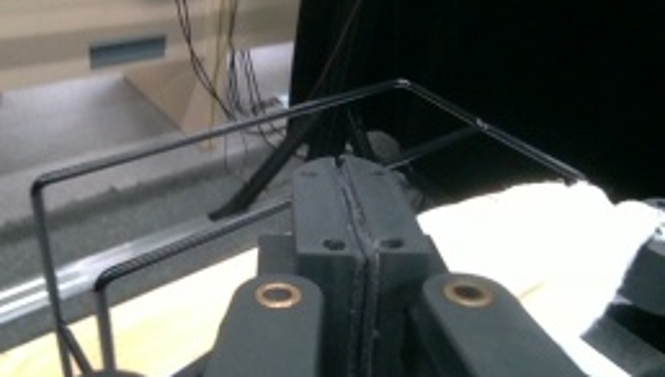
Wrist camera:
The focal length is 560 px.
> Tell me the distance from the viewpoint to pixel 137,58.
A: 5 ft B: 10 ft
A
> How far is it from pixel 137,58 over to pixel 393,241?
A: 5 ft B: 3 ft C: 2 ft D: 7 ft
A
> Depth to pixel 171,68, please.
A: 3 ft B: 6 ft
B
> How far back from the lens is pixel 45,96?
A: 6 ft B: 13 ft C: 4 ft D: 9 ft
A
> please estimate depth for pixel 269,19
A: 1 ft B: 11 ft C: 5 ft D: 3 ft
C
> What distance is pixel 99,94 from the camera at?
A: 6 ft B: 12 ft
A
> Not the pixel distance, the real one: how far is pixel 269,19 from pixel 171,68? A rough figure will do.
1 ft
